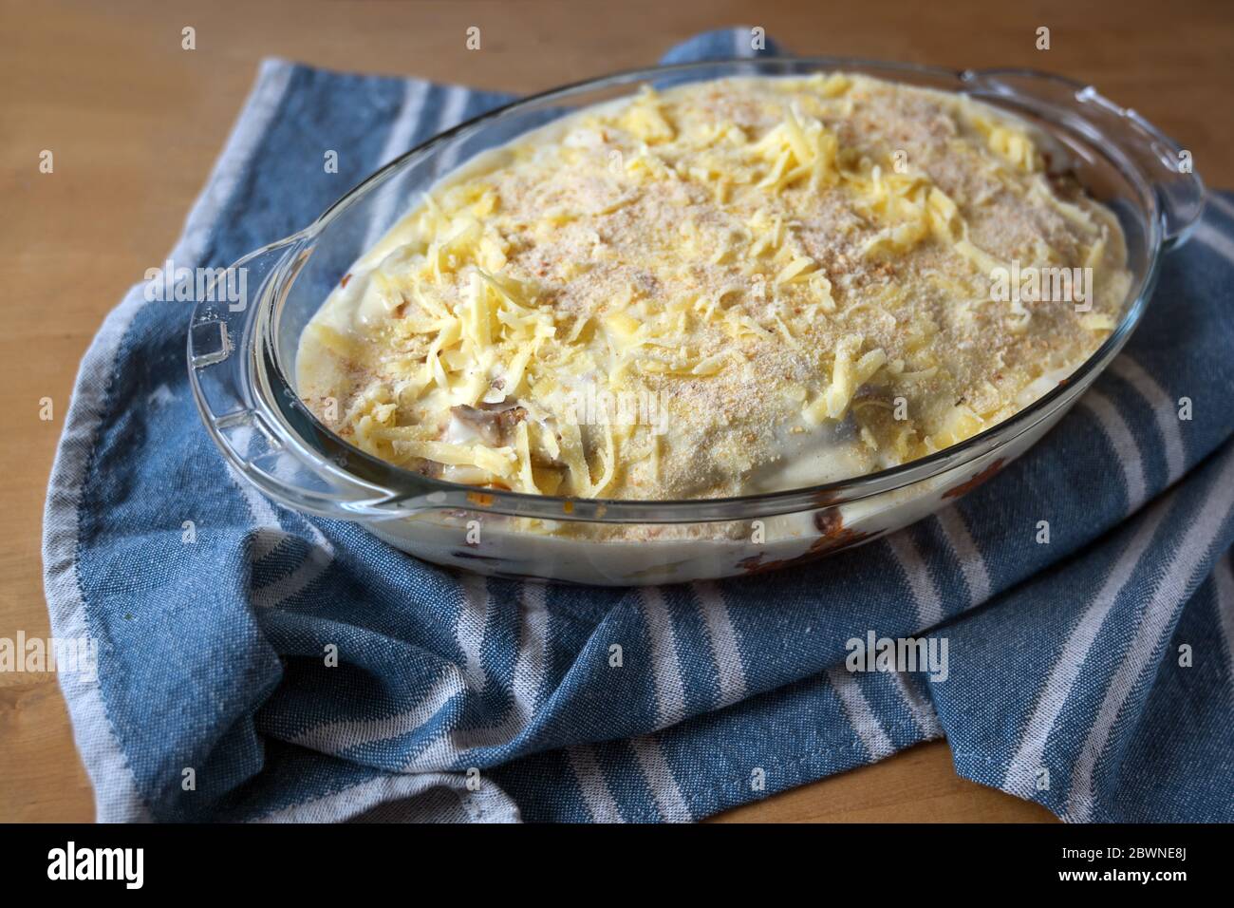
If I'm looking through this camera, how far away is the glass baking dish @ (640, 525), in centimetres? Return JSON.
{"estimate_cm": 57.2}
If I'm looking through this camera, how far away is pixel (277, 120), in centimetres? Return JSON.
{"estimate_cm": 79.1}
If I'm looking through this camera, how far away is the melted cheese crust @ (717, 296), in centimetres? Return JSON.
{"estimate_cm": 61.1}
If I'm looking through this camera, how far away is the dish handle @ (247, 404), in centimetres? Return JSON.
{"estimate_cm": 58.2}
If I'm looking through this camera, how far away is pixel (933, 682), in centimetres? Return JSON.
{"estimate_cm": 60.5}
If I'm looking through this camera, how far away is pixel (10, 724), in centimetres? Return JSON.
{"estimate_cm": 58.2}
